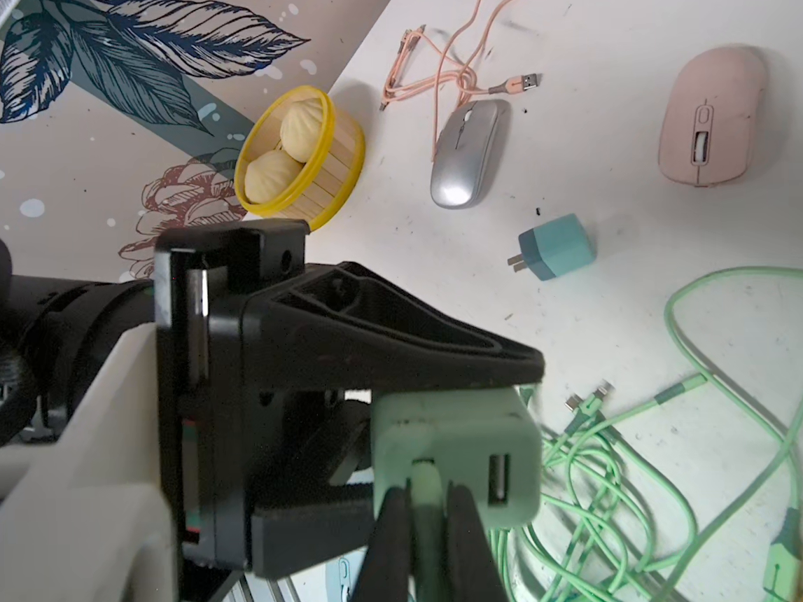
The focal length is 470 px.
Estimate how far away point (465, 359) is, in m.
0.126
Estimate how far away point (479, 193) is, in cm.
45.4
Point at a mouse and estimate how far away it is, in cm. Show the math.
Position in the image: (708, 131)
Endpoints: (697, 185), (726, 47)
Apparent size = √((726 - 697)² + (185 - 47)²) = 141 px
Physical size ≈ 9.9 cm
Depth = focal length × physical size / apparent size = 470 × 9.9 / 141 = 33.0 cm
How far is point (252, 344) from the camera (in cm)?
11.9
